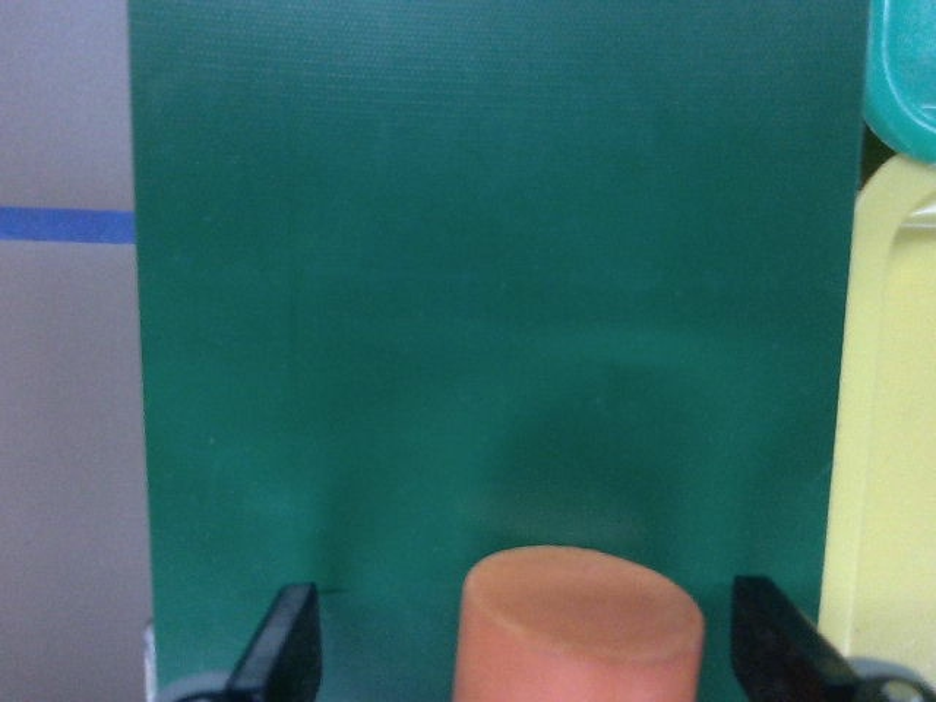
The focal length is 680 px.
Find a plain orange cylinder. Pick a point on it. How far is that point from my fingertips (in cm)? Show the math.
Where the fingertips would meet: at (520, 596), depth ≈ 16.0 cm
Plain orange cylinder: at (563, 622), depth ≈ 12.8 cm
Forward = object depth - fingertip depth = 12.8 - 16.0 = -3.2 cm
Right of the fingertips ≈ 0.6 cm
Down from the fingertips ≈ -0.7 cm
Total distance = √(forward² + right² + down²) = √((-3.2)² + 0.6² + (-0.7)²) = 3.3 cm
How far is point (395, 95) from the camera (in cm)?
13.8
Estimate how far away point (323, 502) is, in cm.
14.9
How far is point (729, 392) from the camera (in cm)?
14.7
